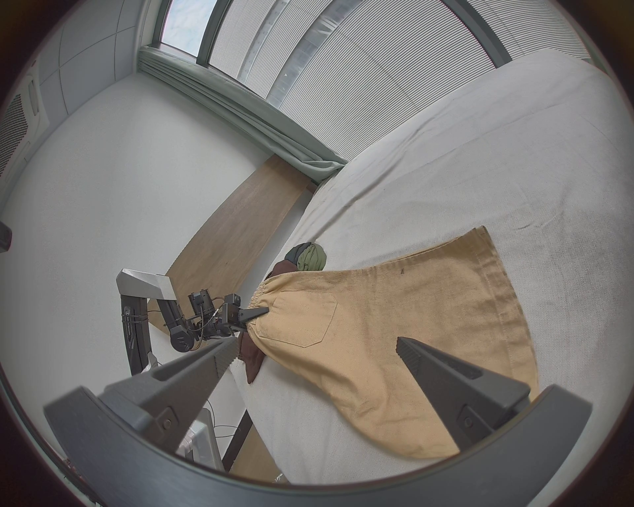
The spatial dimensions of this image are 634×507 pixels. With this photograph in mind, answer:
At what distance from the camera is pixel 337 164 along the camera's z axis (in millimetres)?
1182

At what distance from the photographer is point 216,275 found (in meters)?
0.882

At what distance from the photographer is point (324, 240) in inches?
24.79

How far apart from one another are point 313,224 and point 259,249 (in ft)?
1.364

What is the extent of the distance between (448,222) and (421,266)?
97mm

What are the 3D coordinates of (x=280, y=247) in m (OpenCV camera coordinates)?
(-0.247, -0.046, 1.161)

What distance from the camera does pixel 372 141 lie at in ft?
3.356

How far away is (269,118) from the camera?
1.018m

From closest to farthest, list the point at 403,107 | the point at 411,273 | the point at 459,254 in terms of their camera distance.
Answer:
the point at 459,254 < the point at 411,273 < the point at 403,107

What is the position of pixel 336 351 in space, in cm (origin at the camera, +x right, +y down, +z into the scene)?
(3.1, 14.7, 23.7)

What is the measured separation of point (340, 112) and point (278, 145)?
0.517 metres

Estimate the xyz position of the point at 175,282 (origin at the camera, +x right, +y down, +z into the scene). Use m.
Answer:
(-0.761, 0.154, 0.760)

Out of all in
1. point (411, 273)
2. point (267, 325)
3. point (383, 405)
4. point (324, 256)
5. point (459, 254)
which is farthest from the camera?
point (324, 256)

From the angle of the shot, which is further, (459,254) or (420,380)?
(459,254)

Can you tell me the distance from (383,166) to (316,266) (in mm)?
475

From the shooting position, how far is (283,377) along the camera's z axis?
13.56 inches

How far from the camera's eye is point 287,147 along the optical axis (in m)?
1.156

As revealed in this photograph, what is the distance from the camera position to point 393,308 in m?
0.239

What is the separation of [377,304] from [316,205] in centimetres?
87.0

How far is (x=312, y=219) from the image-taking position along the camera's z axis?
0.927 meters

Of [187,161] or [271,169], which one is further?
[271,169]

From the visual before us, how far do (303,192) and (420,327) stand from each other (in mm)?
1359

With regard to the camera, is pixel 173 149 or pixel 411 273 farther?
pixel 173 149
